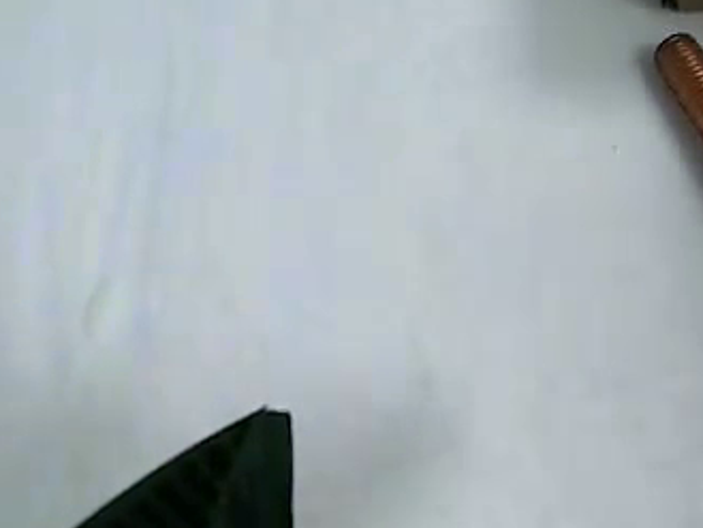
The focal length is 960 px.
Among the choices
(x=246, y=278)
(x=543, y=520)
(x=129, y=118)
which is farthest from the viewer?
(x=129, y=118)

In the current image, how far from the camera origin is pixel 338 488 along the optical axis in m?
0.188

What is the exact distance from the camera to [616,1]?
230mm

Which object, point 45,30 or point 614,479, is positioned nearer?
point 614,479

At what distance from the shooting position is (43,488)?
0.641 ft

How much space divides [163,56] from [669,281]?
0.132m

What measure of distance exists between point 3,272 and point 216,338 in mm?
54

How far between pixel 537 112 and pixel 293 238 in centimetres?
6.2

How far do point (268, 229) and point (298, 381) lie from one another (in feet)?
0.121

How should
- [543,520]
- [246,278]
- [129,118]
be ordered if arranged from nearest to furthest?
[543,520] < [246,278] < [129,118]

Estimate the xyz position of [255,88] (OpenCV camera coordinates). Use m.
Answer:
(-0.023, -0.042, 0.233)

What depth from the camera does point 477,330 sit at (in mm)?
198

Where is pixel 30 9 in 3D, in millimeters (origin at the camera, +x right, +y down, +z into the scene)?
(-84, -66, 253)

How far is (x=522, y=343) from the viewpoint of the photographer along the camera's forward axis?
196 mm

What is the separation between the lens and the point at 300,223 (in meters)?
0.215

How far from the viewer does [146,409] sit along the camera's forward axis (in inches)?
7.88

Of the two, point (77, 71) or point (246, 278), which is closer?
point (246, 278)

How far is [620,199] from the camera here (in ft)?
0.680

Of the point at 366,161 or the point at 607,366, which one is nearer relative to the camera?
the point at 607,366

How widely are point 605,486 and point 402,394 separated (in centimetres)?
4.3

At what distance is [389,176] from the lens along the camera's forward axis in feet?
0.712

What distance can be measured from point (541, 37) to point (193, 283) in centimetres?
9.9

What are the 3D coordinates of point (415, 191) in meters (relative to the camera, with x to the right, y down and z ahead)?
(0.014, -0.016, 0.215)
